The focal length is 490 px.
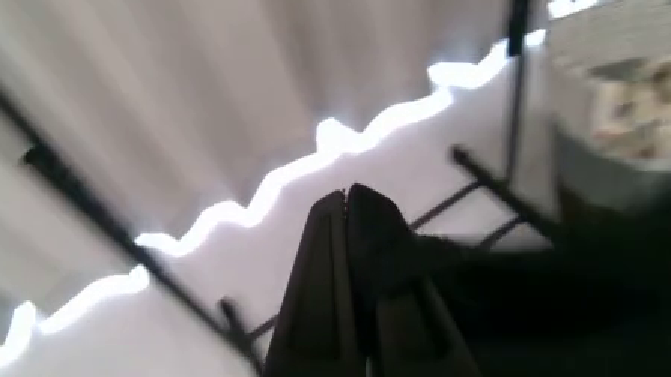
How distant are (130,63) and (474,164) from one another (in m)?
0.854

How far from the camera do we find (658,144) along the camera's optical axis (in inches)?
28.74

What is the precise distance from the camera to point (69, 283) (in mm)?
1250

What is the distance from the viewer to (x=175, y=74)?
41.95 inches

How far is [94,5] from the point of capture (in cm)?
90.9

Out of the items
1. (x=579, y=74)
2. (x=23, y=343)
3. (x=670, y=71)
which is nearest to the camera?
(x=670, y=71)

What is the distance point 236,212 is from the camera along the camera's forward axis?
135.9 cm

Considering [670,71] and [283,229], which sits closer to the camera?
[670,71]

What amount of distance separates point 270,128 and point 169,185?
0.298m

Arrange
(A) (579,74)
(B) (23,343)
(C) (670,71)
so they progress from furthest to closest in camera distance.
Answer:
(B) (23,343), (A) (579,74), (C) (670,71)

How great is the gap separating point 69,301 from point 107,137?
507 mm

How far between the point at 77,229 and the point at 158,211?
8.04 inches

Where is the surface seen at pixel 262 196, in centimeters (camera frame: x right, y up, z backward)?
(-20.7, -2.3, -137.9)

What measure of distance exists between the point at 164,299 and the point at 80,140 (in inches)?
17.83

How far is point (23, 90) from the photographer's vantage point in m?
0.930

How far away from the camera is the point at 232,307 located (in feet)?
3.926

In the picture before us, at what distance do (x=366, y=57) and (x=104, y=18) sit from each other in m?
0.610

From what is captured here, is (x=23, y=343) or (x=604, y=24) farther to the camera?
(x=23, y=343)

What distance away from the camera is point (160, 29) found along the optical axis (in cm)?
99.5

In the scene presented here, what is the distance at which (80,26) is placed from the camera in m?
0.919

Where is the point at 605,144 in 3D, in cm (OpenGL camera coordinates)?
(40.9, 6.5, -77.7)

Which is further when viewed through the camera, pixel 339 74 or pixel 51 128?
pixel 339 74

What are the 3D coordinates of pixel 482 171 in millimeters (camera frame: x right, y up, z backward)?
(368, 40, -1275)
